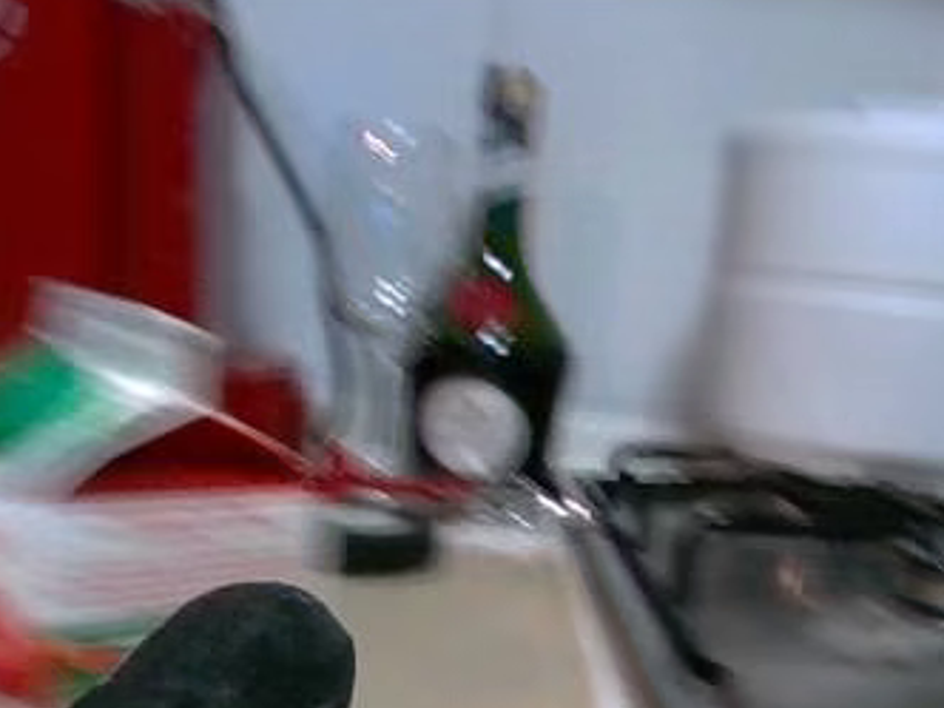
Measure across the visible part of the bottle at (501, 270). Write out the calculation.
True size ≈ 23.0 cm
Opposite edges: (471, 478), (530, 73)
Size in pixels = sqrt((530 - 471)^2 + (478 - 73)^2) = 409 px
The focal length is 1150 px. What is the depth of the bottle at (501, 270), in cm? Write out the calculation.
Depth = focal length * true size / size in pixels = 1150 * 23.0 / 409 = 64.7 cm
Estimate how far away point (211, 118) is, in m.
0.556
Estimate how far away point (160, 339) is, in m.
0.264
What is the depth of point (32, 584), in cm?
23.5
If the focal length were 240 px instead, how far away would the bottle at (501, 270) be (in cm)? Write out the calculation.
Depth = focal length * true size / size in pixels = 240 * 23.0 / 409 = 13.5 cm
